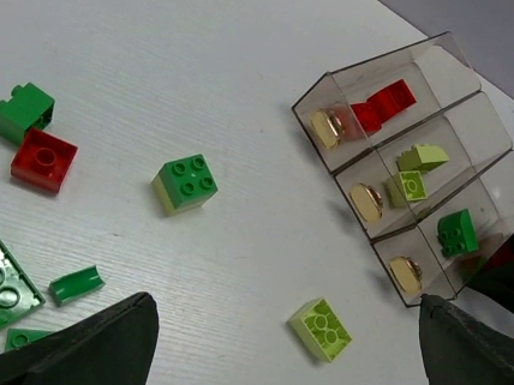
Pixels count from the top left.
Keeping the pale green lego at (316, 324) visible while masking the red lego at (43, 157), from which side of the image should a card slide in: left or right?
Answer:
left
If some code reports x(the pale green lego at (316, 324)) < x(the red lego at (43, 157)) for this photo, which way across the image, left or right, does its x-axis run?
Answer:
left
